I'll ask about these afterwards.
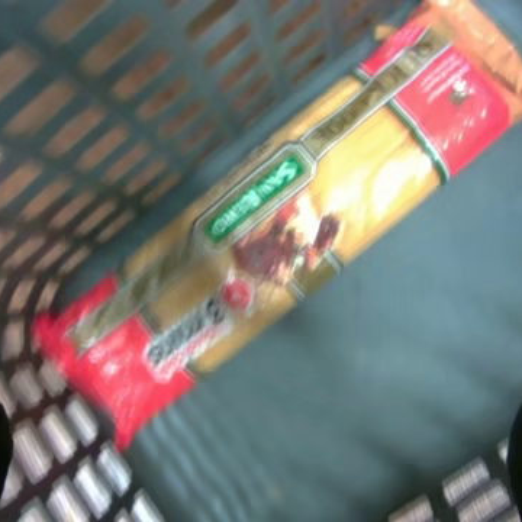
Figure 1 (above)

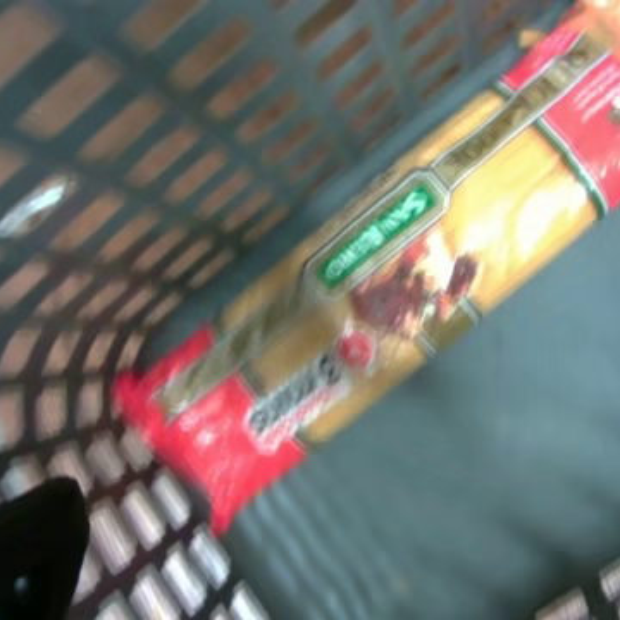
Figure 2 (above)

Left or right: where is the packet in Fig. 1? right
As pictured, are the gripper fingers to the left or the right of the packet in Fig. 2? left
